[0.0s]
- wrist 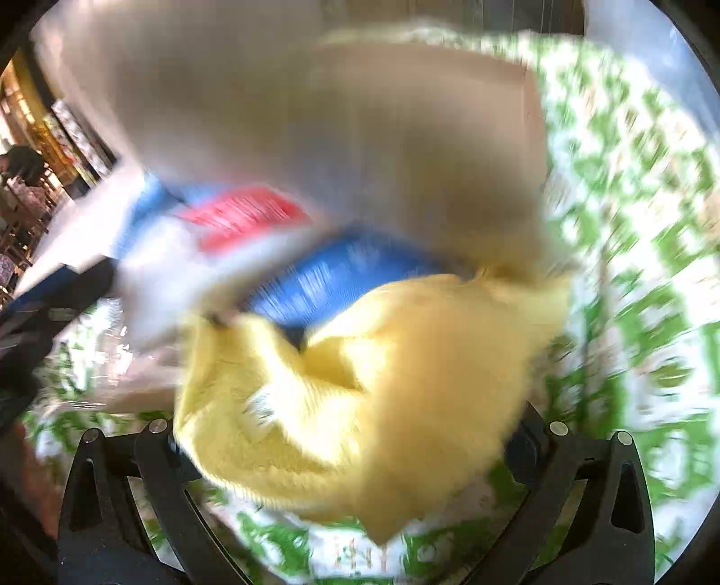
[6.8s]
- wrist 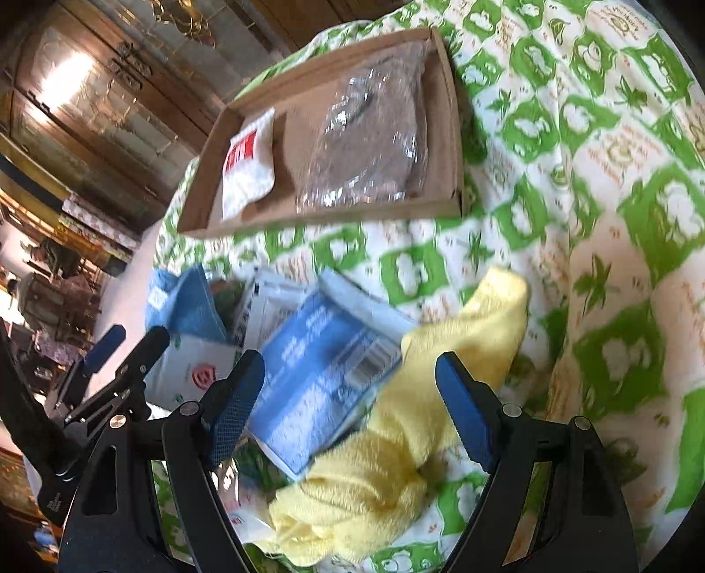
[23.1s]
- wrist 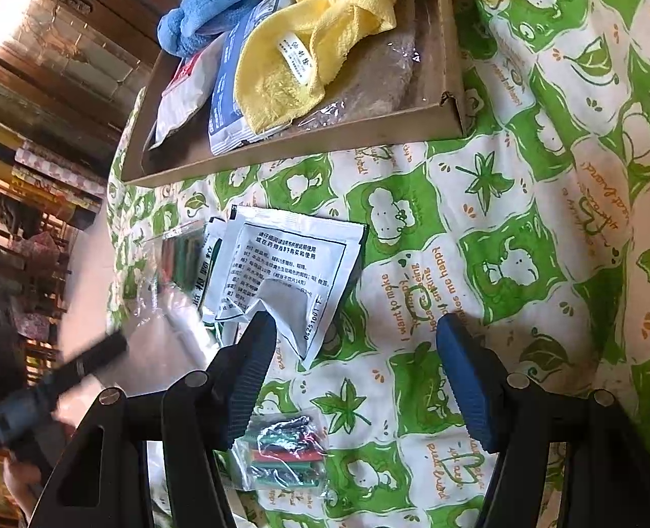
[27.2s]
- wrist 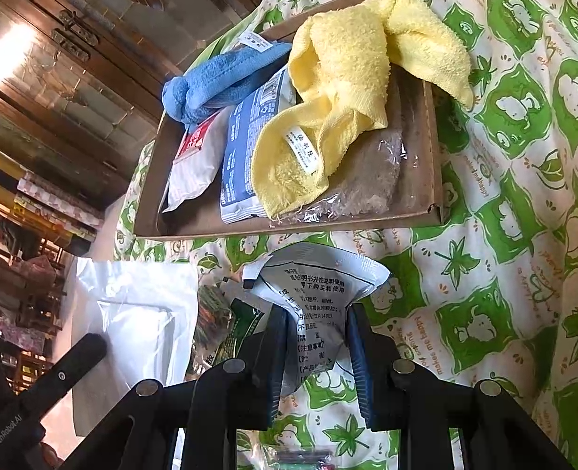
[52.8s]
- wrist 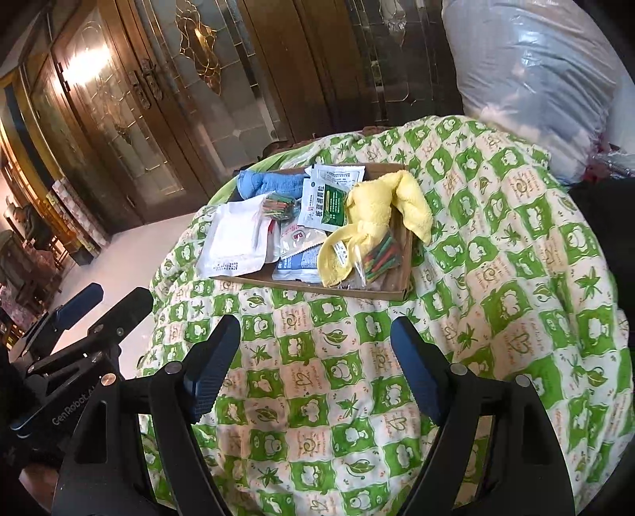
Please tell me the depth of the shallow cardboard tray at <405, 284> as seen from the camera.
25.0 cm

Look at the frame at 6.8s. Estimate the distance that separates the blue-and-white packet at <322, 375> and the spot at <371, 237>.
9.9 cm

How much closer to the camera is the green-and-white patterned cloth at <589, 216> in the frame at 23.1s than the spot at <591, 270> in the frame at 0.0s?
5.3 cm

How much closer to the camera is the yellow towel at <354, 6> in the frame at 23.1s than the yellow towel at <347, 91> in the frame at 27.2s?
3.6 cm

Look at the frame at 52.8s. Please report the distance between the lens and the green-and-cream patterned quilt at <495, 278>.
17.8 cm

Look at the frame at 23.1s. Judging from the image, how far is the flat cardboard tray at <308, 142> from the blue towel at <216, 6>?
17.0 cm

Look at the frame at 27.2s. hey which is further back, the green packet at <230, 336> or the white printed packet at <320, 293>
the green packet

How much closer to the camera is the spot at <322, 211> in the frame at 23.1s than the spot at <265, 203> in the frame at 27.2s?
2.4 cm

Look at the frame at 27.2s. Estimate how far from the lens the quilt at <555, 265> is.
9.3 cm

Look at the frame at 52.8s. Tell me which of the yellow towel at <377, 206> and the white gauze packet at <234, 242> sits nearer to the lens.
the yellow towel

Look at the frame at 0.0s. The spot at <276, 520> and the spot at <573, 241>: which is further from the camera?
the spot at <573, 241>

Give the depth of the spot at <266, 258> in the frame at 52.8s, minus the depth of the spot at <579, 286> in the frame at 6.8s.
23.0 cm

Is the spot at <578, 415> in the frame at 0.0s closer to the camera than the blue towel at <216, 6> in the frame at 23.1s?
yes

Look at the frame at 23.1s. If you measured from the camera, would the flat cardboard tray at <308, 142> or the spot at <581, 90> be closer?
the spot at <581, 90>

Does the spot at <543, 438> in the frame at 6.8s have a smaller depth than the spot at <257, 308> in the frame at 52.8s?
yes

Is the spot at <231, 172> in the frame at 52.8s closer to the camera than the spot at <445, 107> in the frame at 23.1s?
no

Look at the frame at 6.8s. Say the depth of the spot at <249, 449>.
17.2 cm

